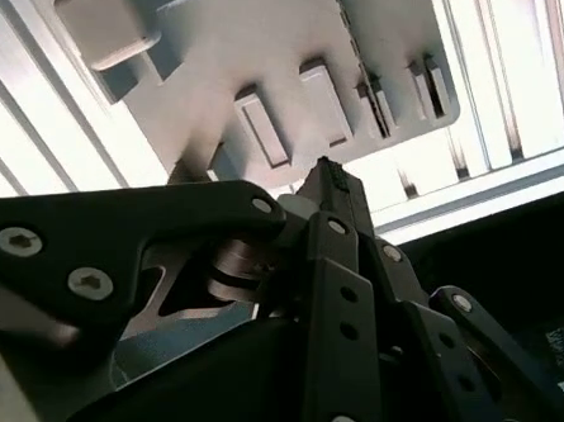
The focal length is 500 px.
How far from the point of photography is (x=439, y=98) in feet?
1.019

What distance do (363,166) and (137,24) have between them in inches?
8.54

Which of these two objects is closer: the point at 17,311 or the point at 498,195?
the point at 17,311

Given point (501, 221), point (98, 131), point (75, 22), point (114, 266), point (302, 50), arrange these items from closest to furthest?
1. point (114, 266)
2. point (75, 22)
3. point (302, 50)
4. point (98, 131)
5. point (501, 221)

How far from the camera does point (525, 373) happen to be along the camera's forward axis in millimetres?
99

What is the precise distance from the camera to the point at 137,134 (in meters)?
0.367

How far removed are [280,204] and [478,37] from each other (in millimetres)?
248

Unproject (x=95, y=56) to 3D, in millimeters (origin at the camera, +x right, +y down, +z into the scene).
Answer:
(-71, -59, 194)

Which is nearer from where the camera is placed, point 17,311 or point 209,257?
point 17,311

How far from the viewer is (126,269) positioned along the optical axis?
83 millimetres

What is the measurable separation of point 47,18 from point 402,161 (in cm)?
25.7

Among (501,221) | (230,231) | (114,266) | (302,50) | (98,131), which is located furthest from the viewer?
(501,221)

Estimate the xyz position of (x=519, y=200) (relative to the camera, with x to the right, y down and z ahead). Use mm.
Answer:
(180, -8, 374)

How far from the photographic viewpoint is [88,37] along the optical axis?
19.0 centimetres

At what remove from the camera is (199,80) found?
33.7 centimetres

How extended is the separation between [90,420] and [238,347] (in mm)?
26

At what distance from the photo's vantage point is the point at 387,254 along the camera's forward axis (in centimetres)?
12.6

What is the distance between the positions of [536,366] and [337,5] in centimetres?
25.6

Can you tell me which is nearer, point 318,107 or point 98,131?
point 318,107

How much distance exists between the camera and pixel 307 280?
9.9cm

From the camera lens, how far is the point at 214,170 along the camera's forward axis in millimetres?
330

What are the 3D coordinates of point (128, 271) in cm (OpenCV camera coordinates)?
(-2.5, 1.0, 8.2)
